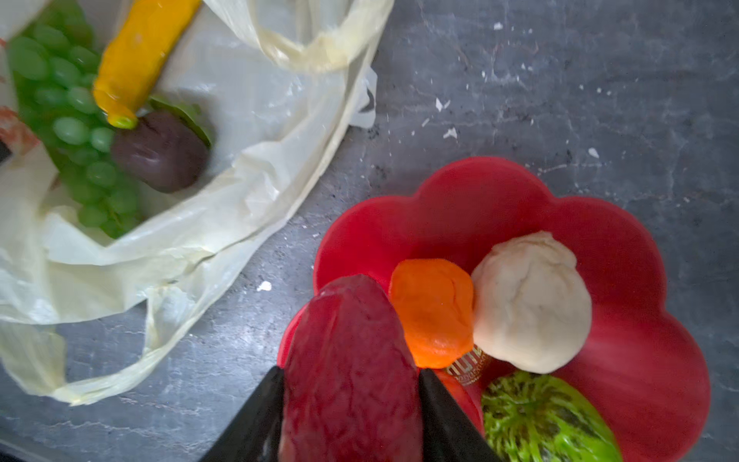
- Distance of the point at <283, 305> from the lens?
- 8.8 inches
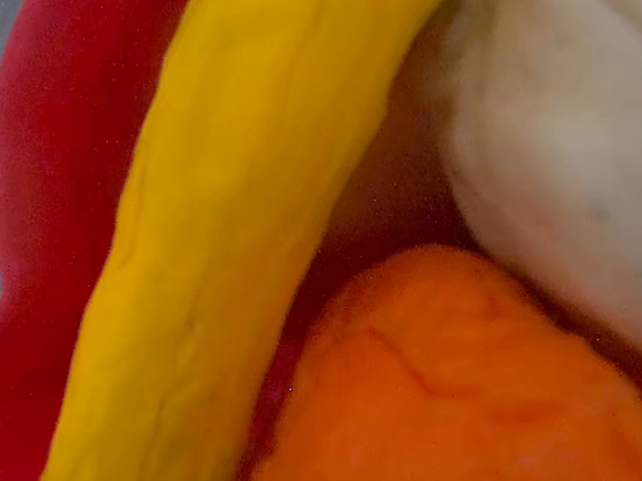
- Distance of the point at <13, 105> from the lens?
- 3.6 inches
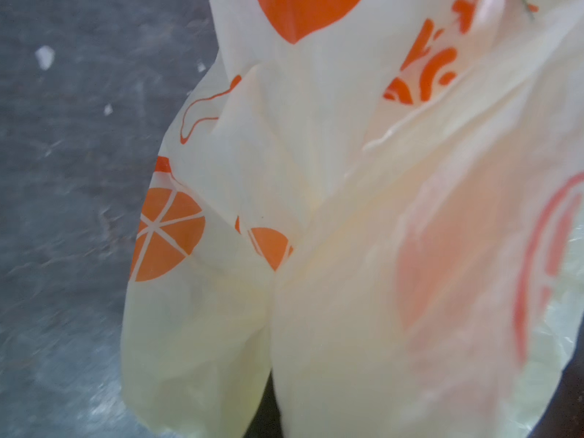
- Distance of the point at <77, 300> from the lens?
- 4.7 inches
